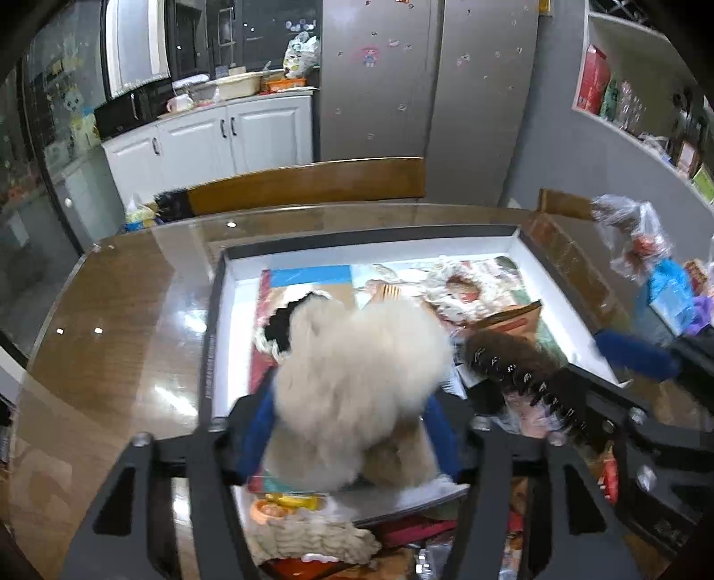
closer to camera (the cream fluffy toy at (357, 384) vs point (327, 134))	cream fluffy toy at (357, 384)
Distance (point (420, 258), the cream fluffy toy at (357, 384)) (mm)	189
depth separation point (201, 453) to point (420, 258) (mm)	198
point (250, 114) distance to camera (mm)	1116
